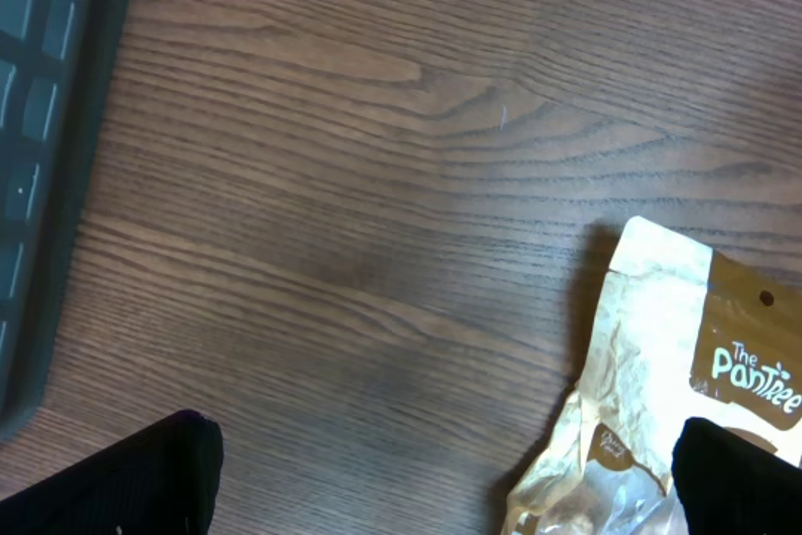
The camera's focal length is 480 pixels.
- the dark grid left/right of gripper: Left.
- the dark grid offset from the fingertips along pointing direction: 117 millimeters.
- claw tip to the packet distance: 160 millimeters.
